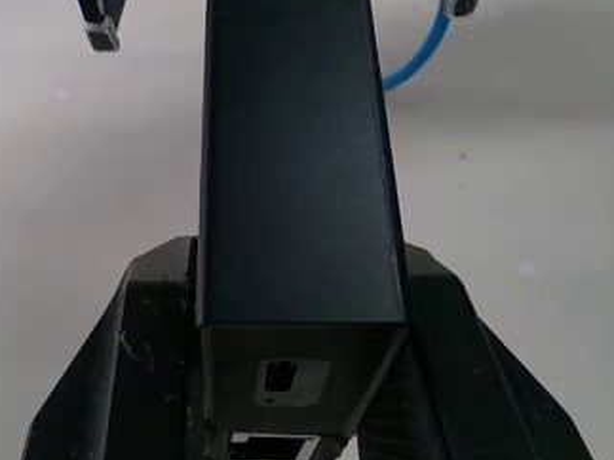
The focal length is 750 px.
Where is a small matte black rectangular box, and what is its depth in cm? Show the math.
Position in the image: (303, 270)
Opposite edges: (200, 224), (400, 224)
Size in the image = 400 - 200 = 200 px
Actual size: about 1.9 cm
Distance from the camera = focal length * actual size / size in the image = 750 * 1.9 / 200 = 7.1 cm
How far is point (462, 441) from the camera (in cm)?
6.1
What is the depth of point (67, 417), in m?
0.066
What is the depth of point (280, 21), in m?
0.084
